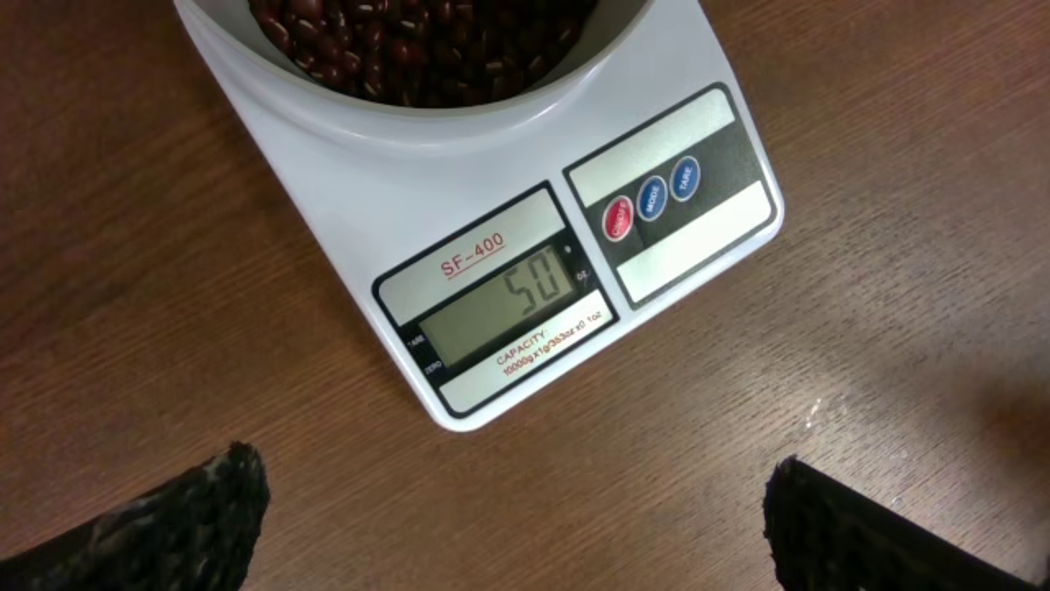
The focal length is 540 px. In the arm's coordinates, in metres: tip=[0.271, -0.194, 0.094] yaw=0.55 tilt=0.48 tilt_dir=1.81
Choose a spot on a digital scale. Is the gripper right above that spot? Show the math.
Digital scale: pixel (542, 247)
Spot straight below the gripper: (482, 397)
Error right in the picture ≈ 0.019 m
Error up in the picture ≈ 0.050 m
Picture right, in the arm's axes = (cos(yaw), sin(yaw)) = (cos(0.55), sin(0.55)) = (0.853, 0.523)
Picture up, in the arm's axes = (-sin(yaw), cos(yaw)) = (-0.523, 0.853)
Move = error right × picture right + error up × picture up = 0.019 × (0.853, 0.523) + 0.050 × (-0.523, 0.853) = (-0.010, 0.053) m
Target = tip + move = (0.271, -0.194) + (-0.010, 0.053) = (0.261, -0.141) m
Length of the move = √((-0.010)² + 0.053²) = 0.054 m
Lined up (within 0.02 m)? 0.054 ≥ 0.02, so no
